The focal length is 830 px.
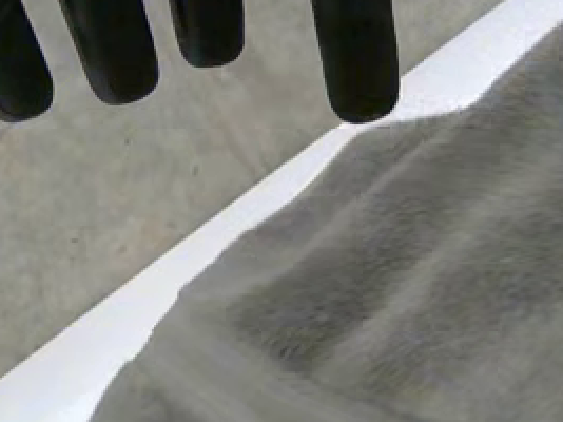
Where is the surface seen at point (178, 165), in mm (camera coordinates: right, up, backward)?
(-81, 35, -682)

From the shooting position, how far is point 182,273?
610 millimetres

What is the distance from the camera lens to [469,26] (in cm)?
77.7

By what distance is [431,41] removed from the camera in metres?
0.762

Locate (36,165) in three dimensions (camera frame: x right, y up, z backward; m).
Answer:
(-0.180, 0.032, -0.640)

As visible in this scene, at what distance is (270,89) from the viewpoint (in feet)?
2.324

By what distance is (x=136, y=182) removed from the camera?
0.669m

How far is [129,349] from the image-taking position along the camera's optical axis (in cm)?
53.8

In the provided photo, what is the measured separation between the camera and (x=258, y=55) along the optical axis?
27.63 inches

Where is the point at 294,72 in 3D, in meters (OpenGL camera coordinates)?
(0.012, 0.115, -0.715)

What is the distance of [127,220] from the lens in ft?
2.192

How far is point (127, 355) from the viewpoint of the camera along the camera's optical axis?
53.3cm
